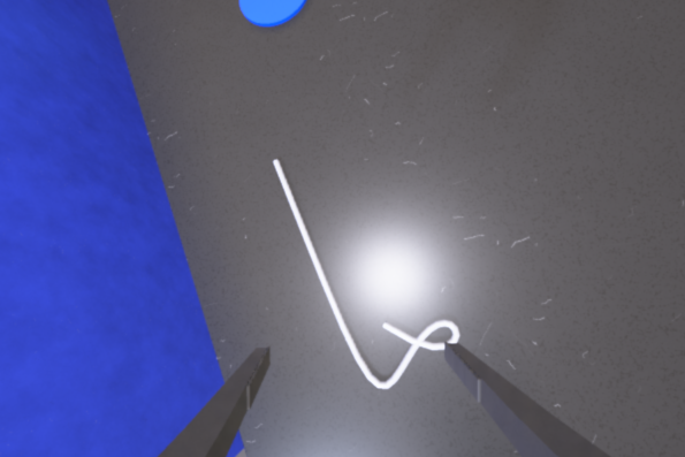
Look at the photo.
**Which way to the surface at (176, 190) from the tool tip, left or right?**
Left

**Check the distance from my fingertips to the surface at (464, 297).**
About 173 millimeters

**By how much, and which way, is the surface at (599, 424) off to the side of the gripper?**
Right by 186 millimeters

**How deep is the surface at (599, 424) relative to the fingertips, in the gripper's pointing direction?**
About 101 millimeters

**As the gripper's camera sees it, which way, up or down, to aim at the surface at (176, 190)?**
Up

**What's the approach distance from the fingertips to the surface at (176, 190)?**
About 229 millimeters

